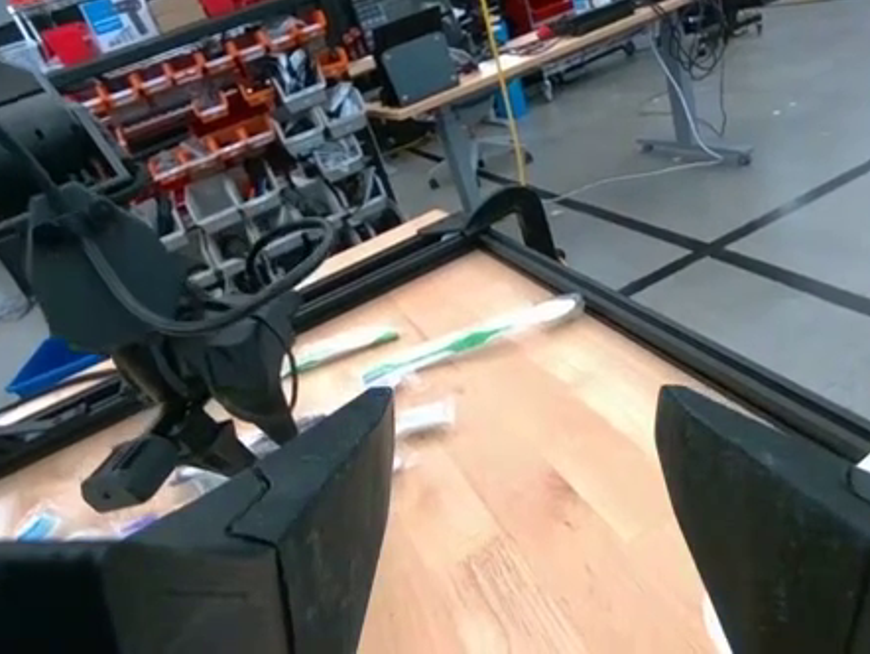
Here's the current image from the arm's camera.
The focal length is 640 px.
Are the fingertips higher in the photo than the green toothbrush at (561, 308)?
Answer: no
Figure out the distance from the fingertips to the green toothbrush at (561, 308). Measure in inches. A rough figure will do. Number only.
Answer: 16
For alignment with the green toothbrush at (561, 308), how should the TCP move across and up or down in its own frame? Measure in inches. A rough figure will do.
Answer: right 3, down 5
